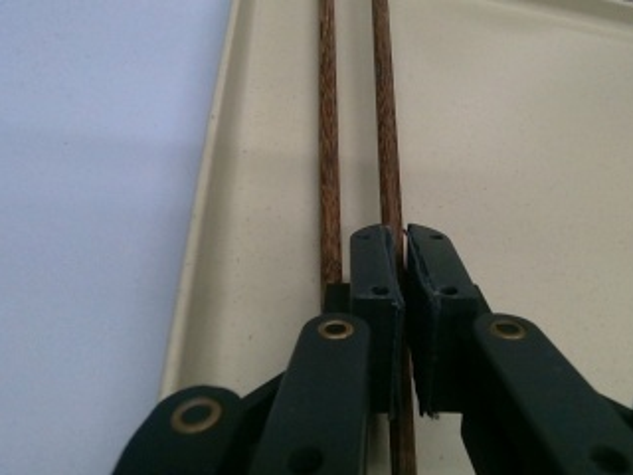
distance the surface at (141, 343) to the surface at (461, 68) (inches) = 6
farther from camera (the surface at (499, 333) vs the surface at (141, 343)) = surface at (141, 343)
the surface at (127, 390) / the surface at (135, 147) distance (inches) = 3
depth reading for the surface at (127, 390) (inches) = 4
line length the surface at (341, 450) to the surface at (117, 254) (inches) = 3
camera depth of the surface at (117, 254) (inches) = 4
